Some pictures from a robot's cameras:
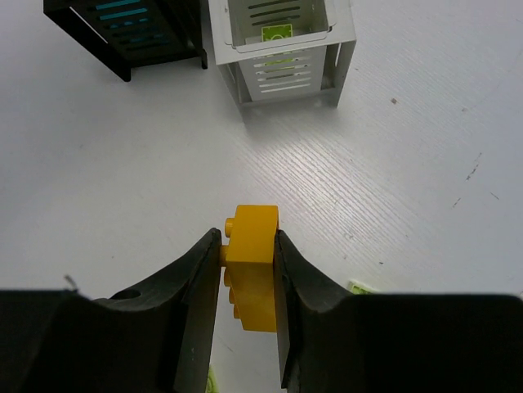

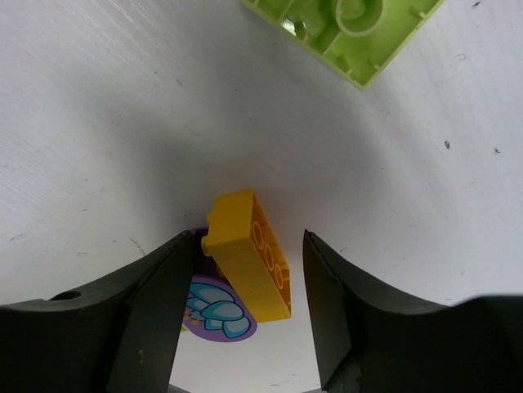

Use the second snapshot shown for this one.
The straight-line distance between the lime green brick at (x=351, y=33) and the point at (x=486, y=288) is 18.6 cm.
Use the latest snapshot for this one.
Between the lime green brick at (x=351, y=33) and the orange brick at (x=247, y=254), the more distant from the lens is the orange brick.
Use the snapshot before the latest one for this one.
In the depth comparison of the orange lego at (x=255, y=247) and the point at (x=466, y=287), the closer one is the orange lego at (x=255, y=247).
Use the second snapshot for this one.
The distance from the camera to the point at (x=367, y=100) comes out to 12.0 cm.
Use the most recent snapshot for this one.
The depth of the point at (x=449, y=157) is 13.5 cm.
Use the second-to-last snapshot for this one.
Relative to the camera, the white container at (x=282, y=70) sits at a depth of 28.3 cm.
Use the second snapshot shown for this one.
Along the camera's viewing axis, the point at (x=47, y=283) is 20.4 cm out.
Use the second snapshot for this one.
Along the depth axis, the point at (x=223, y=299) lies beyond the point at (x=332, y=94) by 3.5 cm.
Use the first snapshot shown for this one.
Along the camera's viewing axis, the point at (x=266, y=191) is 35.9 cm out.
